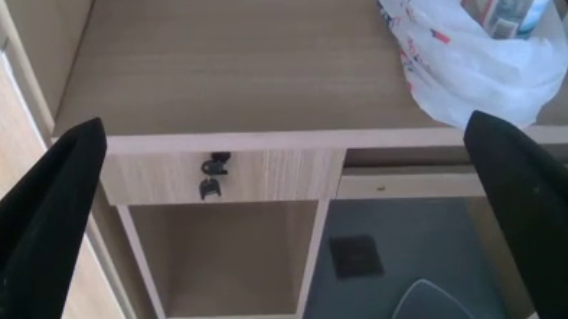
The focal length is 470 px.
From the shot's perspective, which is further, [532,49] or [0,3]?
[532,49]

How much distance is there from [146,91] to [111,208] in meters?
0.252

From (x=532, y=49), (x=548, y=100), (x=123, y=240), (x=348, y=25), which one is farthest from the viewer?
(x=123, y=240)

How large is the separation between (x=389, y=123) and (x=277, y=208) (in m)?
0.681

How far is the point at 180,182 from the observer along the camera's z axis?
0.561 meters

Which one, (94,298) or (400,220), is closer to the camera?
(94,298)

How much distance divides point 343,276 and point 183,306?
403 millimetres

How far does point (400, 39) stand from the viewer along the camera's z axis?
55.4cm

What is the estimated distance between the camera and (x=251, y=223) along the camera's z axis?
3.722 ft

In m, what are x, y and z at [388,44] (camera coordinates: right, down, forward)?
(0.129, -0.143, 0.598)

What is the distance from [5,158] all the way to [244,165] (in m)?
0.267

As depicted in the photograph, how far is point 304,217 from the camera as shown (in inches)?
30.96

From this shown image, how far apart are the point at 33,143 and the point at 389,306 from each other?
0.919m

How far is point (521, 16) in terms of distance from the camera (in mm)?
516

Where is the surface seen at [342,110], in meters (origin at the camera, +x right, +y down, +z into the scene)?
(0.063, -0.053, 0.523)

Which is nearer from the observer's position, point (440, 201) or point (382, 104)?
point (382, 104)

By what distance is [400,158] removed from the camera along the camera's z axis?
1.987ft

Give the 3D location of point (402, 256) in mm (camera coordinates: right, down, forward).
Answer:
(297, 245, 1226)

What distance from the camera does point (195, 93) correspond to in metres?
0.523

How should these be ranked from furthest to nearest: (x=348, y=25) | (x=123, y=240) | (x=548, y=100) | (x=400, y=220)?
(x=400, y=220) > (x=123, y=240) > (x=348, y=25) > (x=548, y=100)

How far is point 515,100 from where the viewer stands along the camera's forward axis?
0.470 m

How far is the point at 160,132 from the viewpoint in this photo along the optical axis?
485 mm

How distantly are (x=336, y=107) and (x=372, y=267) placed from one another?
767mm
